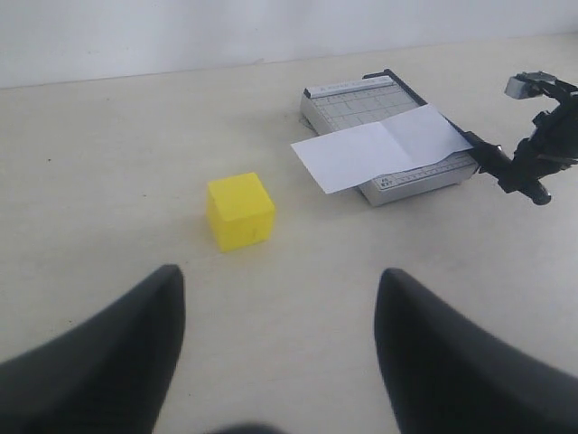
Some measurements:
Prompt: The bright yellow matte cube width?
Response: 0.080 metres

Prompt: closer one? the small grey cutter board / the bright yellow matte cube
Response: The bright yellow matte cube

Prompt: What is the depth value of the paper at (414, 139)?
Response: 0.649 metres

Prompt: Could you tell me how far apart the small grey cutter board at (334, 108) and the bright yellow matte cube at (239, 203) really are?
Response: 0.269 metres

